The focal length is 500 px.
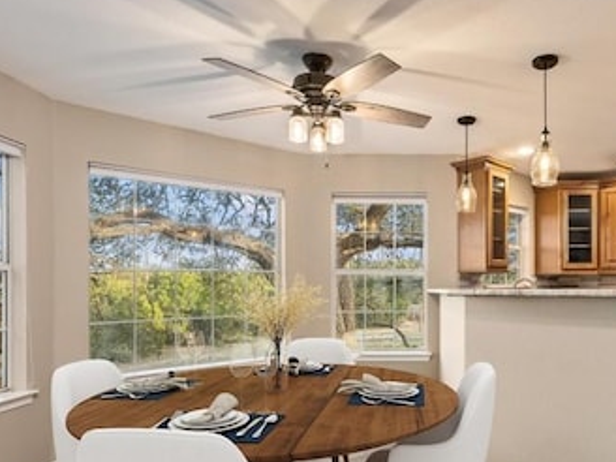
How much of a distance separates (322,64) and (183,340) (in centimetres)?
243

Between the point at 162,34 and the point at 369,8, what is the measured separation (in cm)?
100

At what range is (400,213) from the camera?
4.47 meters

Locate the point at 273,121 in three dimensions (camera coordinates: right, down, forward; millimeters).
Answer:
(-203, -763, 3776)

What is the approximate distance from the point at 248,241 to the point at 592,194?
137 inches

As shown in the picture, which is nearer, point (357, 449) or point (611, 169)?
point (357, 449)

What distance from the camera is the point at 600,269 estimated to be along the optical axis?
4695 millimetres

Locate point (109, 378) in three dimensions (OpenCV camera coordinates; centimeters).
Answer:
(-89, 70, 247)

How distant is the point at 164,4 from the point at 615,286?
4.80 meters

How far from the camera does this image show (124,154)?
3.84 metres

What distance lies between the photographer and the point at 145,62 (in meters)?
2.92

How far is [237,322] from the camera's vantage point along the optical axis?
419 cm

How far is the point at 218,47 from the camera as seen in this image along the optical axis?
2.66m

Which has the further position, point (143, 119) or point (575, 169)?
point (575, 169)

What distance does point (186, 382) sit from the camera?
90.8 inches

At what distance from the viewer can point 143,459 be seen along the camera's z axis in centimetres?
117

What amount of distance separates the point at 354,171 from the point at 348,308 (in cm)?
122

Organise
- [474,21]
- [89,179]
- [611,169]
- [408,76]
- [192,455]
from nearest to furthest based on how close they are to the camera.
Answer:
[192,455]
[474,21]
[408,76]
[89,179]
[611,169]

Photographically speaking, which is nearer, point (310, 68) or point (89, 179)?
point (310, 68)

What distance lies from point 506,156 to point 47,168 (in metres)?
3.51

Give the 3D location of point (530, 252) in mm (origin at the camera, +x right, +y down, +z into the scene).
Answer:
(2428, 235, 5047)

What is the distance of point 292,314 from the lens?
7.53 feet

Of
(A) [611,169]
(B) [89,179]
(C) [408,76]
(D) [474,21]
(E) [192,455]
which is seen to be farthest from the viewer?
(A) [611,169]
